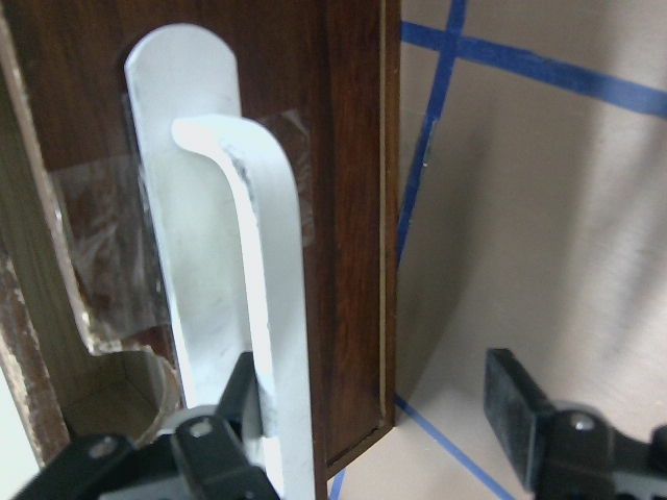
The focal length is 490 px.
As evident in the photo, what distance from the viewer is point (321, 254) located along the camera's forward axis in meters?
0.26

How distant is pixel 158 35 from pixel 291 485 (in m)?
0.14

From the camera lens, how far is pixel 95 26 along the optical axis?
0.471 feet

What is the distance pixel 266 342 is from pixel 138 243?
2.56 inches

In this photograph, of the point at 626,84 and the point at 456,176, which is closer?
the point at 626,84

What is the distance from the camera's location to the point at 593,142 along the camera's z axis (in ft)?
0.66

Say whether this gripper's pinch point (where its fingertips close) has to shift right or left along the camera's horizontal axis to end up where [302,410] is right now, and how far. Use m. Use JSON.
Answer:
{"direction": "left", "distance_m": 0.023}

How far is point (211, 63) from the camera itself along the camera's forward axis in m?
0.15

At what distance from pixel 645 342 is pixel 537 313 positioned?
0.159 feet

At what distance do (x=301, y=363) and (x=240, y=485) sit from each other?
6.5 cm

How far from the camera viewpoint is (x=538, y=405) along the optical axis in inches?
4.45

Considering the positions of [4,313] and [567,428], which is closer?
[567,428]

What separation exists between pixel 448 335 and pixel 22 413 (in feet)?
0.70

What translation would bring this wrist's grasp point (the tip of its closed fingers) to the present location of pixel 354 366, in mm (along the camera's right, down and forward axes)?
(-3, 34, 142)

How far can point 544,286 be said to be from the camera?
0.24 meters

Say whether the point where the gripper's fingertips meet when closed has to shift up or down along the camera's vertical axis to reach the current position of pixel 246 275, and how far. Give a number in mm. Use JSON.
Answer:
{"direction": "up", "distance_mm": 31}

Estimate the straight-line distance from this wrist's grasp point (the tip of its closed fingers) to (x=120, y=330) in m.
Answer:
0.09

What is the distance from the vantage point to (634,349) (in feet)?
0.70

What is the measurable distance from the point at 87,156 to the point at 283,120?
0.296 feet

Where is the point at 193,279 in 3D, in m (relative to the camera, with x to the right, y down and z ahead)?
(-0.049, 0.010, 0.160)

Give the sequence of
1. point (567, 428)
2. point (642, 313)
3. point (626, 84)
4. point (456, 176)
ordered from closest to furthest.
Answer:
point (567, 428) < point (626, 84) < point (642, 313) < point (456, 176)

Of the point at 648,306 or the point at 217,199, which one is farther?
the point at 648,306

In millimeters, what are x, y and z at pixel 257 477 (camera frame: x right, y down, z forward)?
(-14, 38, 81)

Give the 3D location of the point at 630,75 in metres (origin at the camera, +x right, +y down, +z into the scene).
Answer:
(0.109, -0.065, 0.183)

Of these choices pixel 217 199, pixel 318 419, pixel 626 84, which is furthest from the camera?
pixel 318 419

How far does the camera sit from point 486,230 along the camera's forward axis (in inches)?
9.86

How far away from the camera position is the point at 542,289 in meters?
0.24
